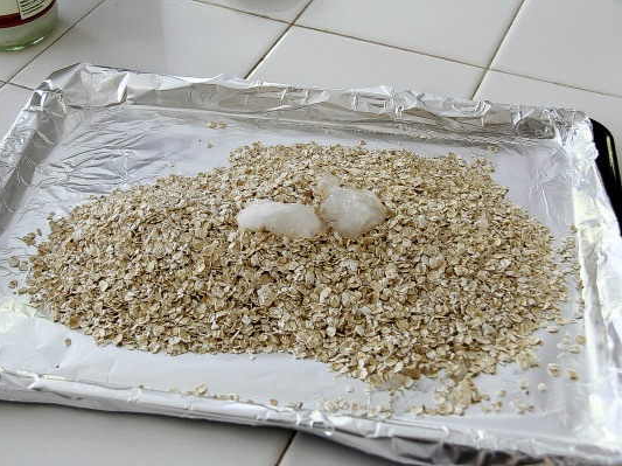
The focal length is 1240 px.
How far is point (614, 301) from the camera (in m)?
0.676
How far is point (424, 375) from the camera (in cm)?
64.9
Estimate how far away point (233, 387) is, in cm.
64.6
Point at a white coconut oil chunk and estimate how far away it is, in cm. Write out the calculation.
Location: (280, 218)
Edge pixels: (238, 214), (325, 225)
Size in pixels = √((325 - 238)² + (225 - 214)²) = 88 px
Real size ≈ 4.8 cm
Distance = focal length · real size / size in pixels = 1240 · 4.8 / 88 = 67.6 cm
